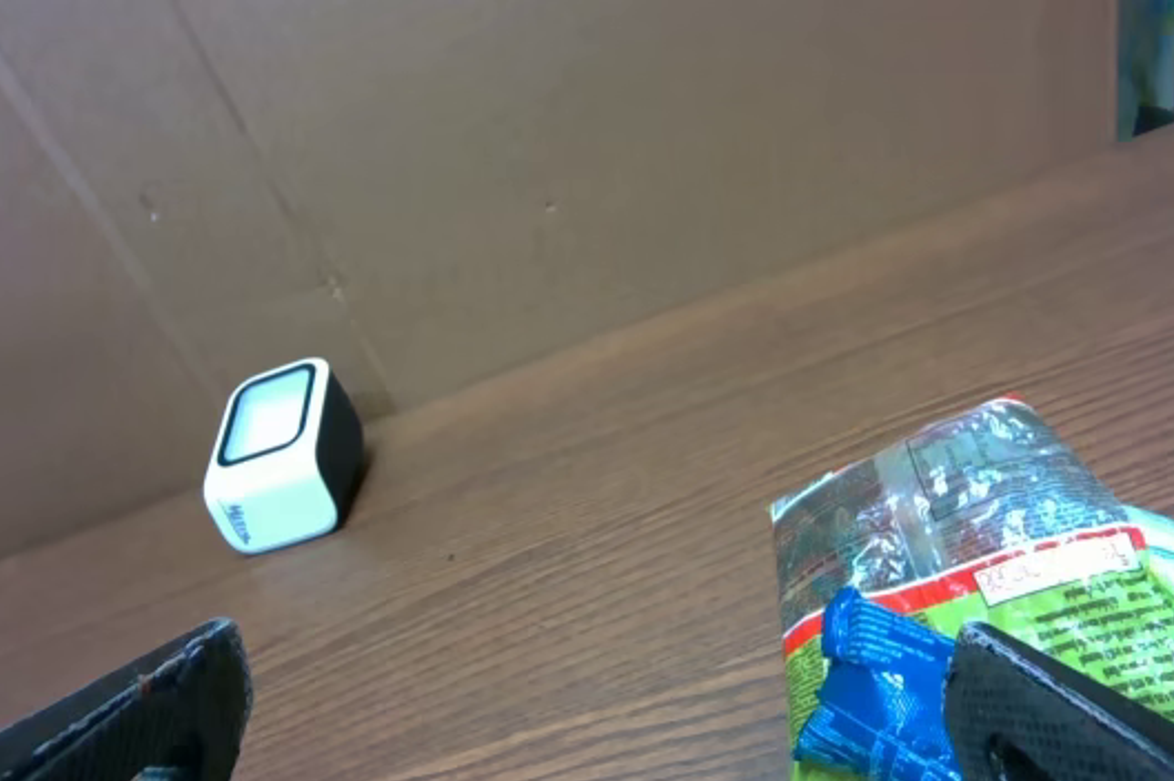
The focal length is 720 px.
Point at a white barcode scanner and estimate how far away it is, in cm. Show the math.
Pixel: (285, 464)
Opposite edges: (205, 482), (361, 430)
Apparent size = √((361 - 205)² + (482 - 430)²) = 164 px
True size ≈ 11.4 cm
Depth = focal length × true size / apparent size = 720 × 11.4 / 164 = 50.0 cm
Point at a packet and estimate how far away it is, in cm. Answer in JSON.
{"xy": [970, 529], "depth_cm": 25.9}
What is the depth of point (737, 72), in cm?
54.8
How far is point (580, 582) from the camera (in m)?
0.375
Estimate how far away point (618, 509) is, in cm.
41.6
